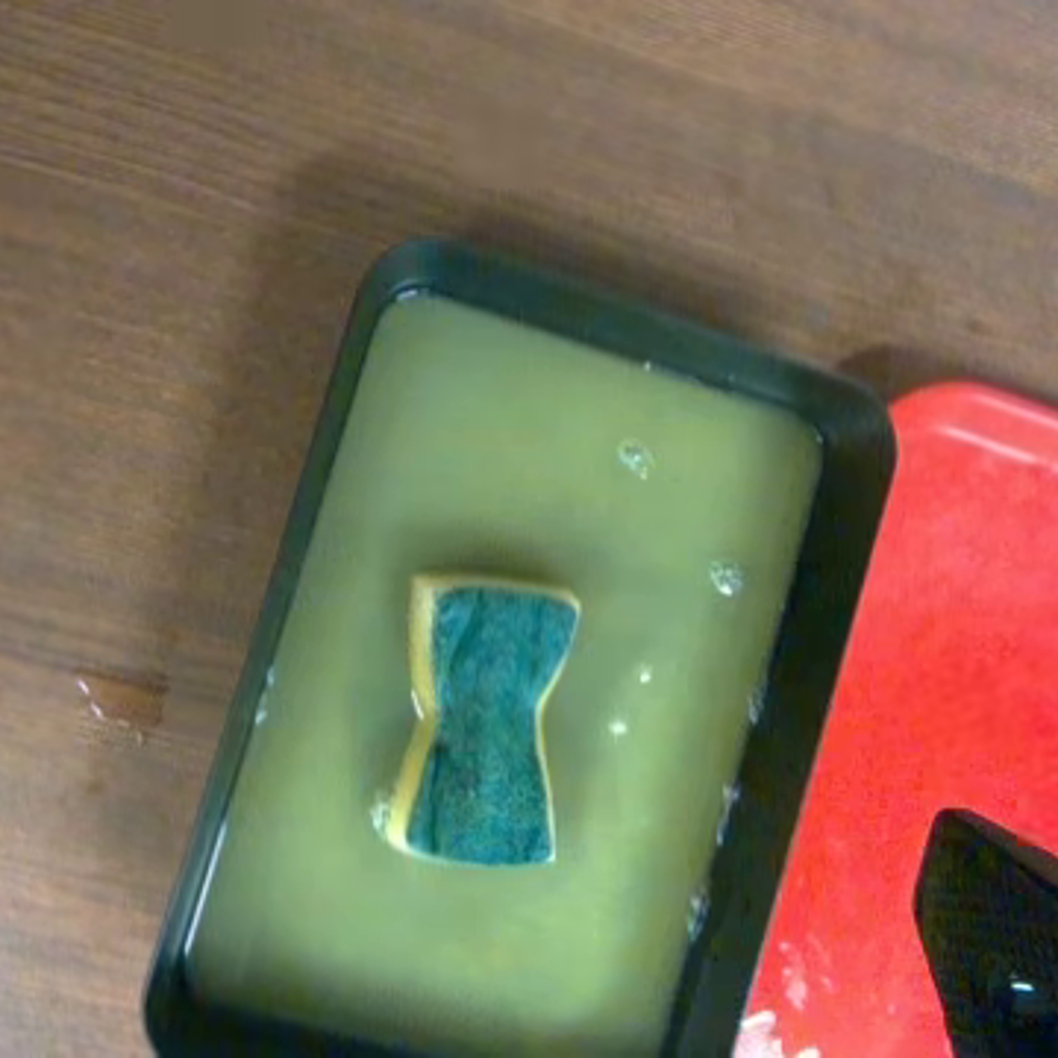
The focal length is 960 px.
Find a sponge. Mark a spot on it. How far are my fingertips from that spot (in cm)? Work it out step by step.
Where the fingertips would meet: at (447, 868), depth ≈ 9.5 cm
Sponge: at (489, 627), depth ≈ 31.3 cm
Ahead = object depth − fingertip depth = 31.3 − 9.5 = 21.8 cm
Right of the fingertips ≈ 1.1 cm
Down from the fingertips ≈ -0.2 cm
Straight-line distance = √(ahead² + right² + down²) = √(21.8² + 1.1² + (-0.2)²) = 21.8 cm
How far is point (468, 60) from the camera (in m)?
0.351
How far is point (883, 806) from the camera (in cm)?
35.8
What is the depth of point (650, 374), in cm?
35.0
